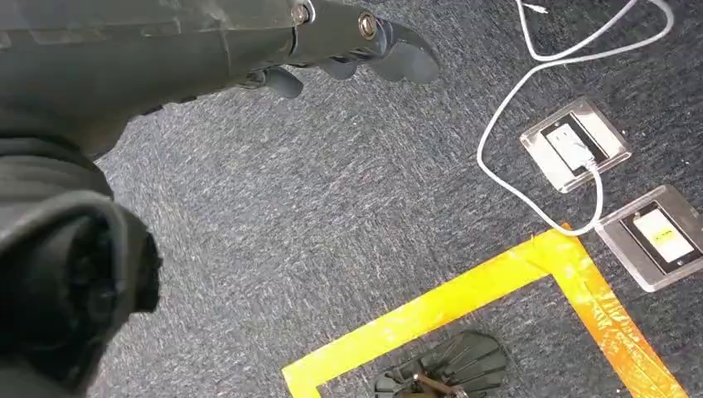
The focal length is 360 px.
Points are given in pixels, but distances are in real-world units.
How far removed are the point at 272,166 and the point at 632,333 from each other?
0.725 m

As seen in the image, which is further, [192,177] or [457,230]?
[192,177]

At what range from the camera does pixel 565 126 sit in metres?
0.571

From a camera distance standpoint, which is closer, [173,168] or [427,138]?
[427,138]

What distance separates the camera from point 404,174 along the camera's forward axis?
0.686 meters

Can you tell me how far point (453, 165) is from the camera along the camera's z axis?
0.648m

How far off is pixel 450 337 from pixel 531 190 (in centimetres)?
29.0

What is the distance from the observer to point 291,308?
30.19 inches

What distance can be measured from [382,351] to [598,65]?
2.029 feet

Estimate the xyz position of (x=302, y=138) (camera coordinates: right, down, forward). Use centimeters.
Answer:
(-12.3, -13.9, 78.9)

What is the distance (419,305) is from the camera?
653 millimetres

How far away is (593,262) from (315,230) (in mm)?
503

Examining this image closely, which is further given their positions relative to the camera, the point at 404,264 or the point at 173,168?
the point at 173,168

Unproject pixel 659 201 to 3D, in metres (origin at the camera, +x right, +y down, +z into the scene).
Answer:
(0.440, 0.001, 0.512)

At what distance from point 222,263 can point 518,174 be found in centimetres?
67.9

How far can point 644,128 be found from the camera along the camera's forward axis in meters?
0.528

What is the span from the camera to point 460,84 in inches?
25.70

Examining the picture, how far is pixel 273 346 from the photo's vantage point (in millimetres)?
779

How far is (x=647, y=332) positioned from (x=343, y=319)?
19.47 inches

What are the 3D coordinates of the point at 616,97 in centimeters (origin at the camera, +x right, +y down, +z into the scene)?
(40.3, -16.1, 54.6)

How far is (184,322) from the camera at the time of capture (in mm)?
893
